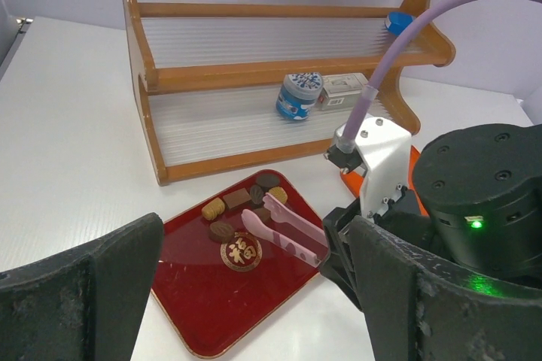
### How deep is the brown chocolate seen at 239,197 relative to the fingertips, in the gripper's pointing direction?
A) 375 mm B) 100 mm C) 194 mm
C

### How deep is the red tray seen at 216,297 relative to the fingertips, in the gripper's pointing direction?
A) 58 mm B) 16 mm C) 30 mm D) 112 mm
A

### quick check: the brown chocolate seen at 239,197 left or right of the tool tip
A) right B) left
B

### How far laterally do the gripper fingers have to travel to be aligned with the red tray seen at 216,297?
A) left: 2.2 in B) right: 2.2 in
A

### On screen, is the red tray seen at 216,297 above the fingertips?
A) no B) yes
A

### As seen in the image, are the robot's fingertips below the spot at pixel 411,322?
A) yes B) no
B

